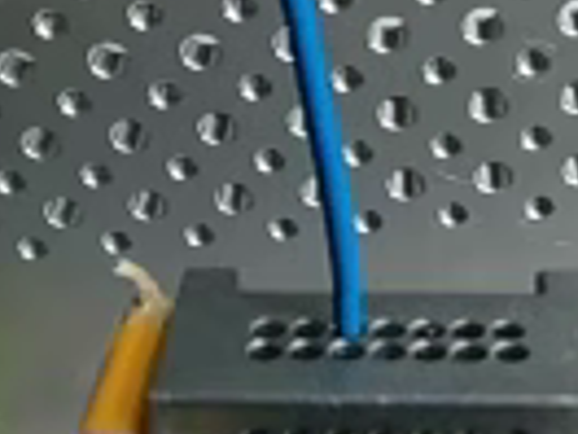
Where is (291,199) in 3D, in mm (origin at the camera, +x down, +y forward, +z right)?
(-4, 303, 1)

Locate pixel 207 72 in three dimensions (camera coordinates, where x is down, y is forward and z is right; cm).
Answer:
(-3.1, 28.3, -1.7)

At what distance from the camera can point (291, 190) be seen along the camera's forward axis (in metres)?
0.30

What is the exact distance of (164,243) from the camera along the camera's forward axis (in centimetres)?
31.4

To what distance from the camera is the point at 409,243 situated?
1.019 feet

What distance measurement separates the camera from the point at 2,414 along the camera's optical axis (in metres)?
0.35

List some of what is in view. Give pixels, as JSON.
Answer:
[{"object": "dark connector", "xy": [387, 357]}]

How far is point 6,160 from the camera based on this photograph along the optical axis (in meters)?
0.30

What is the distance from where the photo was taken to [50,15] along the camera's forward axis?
0.919ft

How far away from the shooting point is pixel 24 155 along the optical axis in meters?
0.30

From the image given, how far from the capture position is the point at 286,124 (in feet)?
0.95
